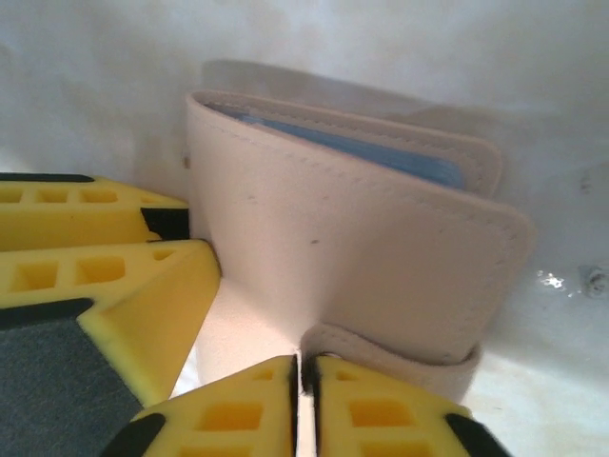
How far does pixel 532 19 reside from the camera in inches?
2.45

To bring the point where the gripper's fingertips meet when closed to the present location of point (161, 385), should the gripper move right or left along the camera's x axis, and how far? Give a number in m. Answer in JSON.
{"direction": "left", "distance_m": 0.034}

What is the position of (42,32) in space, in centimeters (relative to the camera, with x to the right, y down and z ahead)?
(-8.3, -6.3, 11.7)

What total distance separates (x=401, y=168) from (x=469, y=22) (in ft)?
0.095

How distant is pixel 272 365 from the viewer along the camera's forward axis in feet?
0.271

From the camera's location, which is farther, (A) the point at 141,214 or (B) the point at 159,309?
(A) the point at 141,214

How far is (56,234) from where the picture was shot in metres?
0.101

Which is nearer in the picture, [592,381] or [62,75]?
[592,381]

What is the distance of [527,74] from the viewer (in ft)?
0.216

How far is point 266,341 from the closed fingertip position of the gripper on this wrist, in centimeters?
1.9

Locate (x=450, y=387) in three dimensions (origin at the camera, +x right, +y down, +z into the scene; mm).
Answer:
(31, 33, 80)

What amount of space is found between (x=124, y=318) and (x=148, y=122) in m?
0.065

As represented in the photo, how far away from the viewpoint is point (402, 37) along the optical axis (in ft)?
0.237

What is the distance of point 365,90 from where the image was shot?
0.263 ft

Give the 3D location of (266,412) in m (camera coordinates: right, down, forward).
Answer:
(-0.007, 0.031, 0.065)

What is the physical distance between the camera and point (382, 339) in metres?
0.085

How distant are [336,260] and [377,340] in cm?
2.1

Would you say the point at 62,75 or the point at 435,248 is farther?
the point at 62,75

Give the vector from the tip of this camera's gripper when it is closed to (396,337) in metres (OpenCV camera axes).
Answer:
(0.020, -0.012, -0.011)

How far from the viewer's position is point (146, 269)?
8.5 cm

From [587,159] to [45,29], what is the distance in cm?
15.0

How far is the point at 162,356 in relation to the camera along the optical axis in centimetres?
8.7

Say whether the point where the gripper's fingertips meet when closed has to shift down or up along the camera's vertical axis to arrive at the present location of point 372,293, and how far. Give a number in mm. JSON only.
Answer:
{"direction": "up", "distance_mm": 22}

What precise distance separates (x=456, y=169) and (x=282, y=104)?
0.138 ft

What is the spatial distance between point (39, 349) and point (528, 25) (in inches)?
4.07
